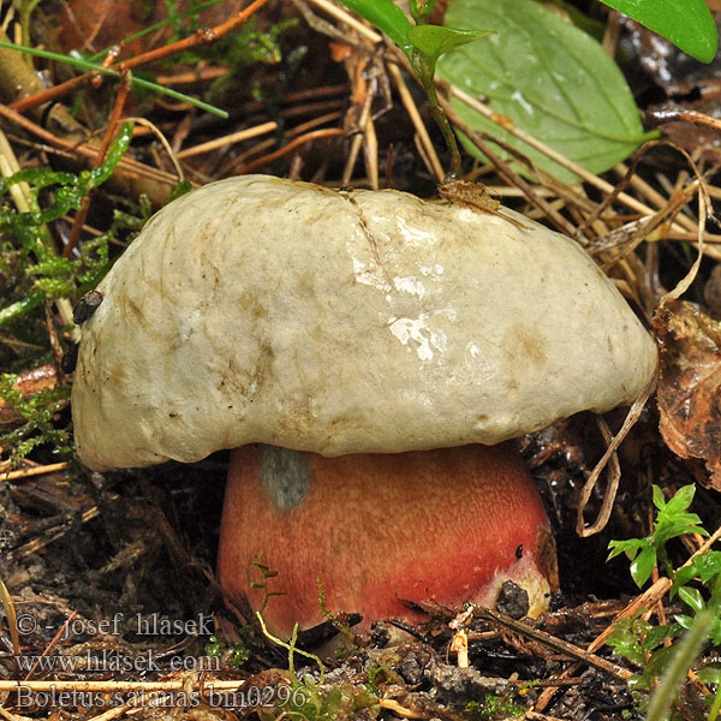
Q1. What is the depth value of the mushroom?
1. 24.5 cm
2. 45.4 cm
A1. 1

Q2. what is distance of the small green plant @ (660,535) to the camera
1. 47.3 cm
2. 26.0 cm
A2. 2

Q3. How far do you reckon the small green plant @ (660,535) is from point (72,39)?
1. 51.3 cm
2. 228.8 cm
3. 24.3 cm
4. 108.3 cm
A3. 3

Q4. Report the depth value at point (72,39).
1. 22.0 cm
2. 38.7 cm
A4. 2

Q5. Estimate the real-world distance between the green leaf @ (441,40) and the red mushroom stem @ (382,532).
1. 16.7 cm
2. 38.8 cm
3. 25.5 cm
4. 11.0 cm
A5. 4

